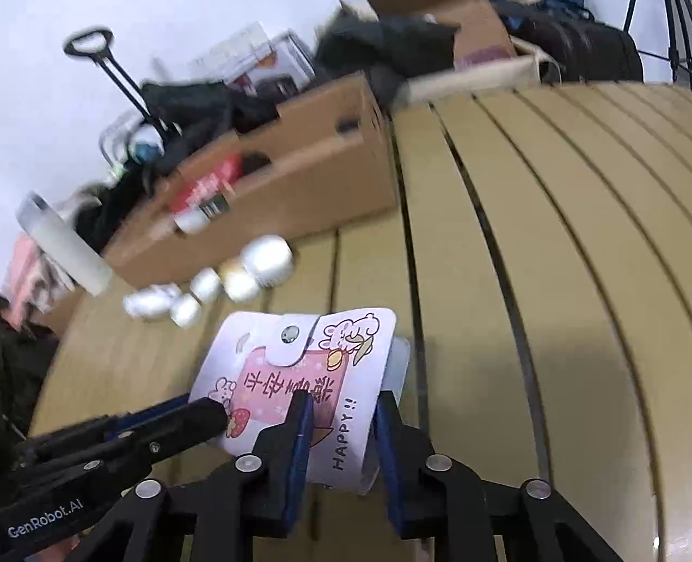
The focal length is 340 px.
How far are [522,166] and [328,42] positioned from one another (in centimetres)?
31.8

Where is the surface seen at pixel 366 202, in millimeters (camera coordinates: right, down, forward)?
(16, -61, 253)

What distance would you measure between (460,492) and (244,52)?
1043 mm

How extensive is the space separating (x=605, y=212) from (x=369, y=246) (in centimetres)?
18.3

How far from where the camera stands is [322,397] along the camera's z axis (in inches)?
5.15

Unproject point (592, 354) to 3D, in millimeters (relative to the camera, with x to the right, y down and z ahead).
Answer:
(128, 34, 136)

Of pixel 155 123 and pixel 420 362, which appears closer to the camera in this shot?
pixel 420 362

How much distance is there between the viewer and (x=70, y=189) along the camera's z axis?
1025mm

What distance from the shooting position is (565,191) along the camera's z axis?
211 mm

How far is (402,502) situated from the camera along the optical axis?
62 millimetres

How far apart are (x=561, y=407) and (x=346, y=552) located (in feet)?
0.414

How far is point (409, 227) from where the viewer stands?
26.2 cm

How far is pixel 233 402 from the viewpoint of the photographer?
14.6 centimetres

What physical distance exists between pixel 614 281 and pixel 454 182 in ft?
0.512

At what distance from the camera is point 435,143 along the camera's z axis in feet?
1.051

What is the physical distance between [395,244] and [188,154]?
54.5 cm

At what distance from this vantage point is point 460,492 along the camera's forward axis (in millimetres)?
61

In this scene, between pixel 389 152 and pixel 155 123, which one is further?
pixel 155 123

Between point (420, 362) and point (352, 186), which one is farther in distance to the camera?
point (352, 186)

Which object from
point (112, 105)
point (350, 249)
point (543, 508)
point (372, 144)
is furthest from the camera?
point (112, 105)

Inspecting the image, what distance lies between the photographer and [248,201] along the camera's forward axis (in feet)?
0.828

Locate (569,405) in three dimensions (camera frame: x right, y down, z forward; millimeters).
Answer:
(108, 57, 126)

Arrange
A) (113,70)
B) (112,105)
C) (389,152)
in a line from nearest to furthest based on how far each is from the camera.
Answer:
(389,152), (113,70), (112,105)
